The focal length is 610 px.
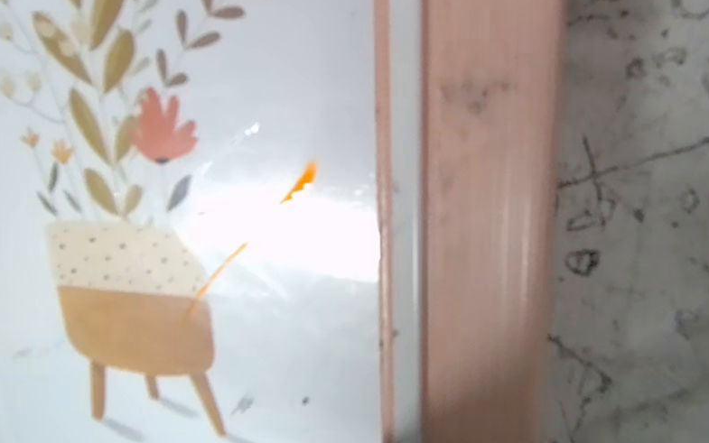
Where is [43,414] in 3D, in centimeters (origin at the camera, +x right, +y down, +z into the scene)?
(-5.6, 3.3, 13.0)

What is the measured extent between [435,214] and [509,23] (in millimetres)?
24

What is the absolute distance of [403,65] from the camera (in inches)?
2.93

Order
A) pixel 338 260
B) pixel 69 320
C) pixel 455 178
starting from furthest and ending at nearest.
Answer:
pixel 69 320
pixel 338 260
pixel 455 178

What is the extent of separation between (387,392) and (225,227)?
0.036 meters

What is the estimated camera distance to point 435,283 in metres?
0.080

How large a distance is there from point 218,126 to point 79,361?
2.05 inches

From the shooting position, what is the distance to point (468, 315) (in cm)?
7.9

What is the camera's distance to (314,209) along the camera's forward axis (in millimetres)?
96

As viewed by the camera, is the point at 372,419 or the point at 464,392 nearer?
the point at 464,392

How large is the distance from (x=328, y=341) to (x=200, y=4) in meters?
0.052

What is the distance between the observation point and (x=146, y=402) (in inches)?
4.74

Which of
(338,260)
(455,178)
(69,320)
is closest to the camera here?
(455,178)

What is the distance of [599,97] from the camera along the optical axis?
80 mm

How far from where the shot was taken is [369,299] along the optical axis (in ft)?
0.322

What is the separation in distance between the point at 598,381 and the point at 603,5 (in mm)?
55

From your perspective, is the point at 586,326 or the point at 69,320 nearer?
the point at 586,326

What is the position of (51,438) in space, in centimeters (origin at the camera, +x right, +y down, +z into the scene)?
(-5.5, 3.7, 13.2)

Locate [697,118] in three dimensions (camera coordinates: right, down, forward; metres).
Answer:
(0.047, -0.013, 0.076)

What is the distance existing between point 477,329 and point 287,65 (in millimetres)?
44

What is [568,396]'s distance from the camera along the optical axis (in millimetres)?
98

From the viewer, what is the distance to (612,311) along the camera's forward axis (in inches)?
3.54
